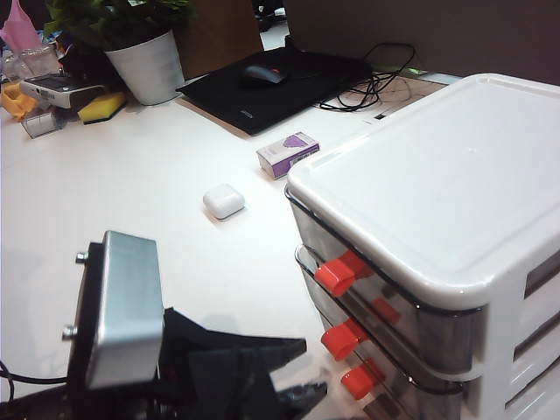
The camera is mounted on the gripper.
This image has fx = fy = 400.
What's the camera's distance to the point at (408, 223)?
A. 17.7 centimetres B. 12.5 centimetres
A
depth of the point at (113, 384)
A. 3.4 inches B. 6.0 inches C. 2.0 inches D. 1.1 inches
B
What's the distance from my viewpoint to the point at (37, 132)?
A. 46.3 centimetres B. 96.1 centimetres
B
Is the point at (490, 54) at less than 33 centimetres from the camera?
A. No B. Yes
A
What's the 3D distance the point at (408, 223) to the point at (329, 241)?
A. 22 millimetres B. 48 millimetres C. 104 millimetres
B
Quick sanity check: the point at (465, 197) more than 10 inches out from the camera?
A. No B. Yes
A
